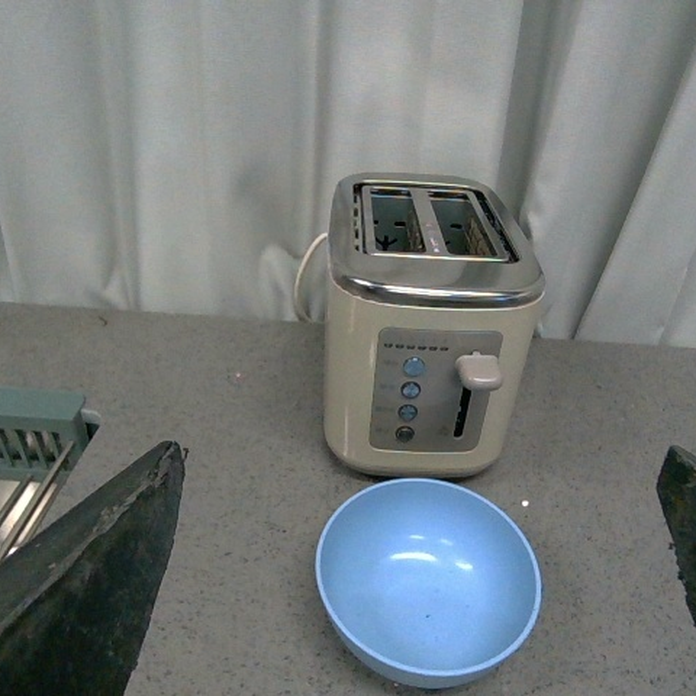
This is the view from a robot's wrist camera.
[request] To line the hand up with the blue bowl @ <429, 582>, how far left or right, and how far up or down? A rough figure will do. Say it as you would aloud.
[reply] four centimetres to the right; twenty-seven centimetres down
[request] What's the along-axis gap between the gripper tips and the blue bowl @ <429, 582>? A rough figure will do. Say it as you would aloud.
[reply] nineteen centimetres
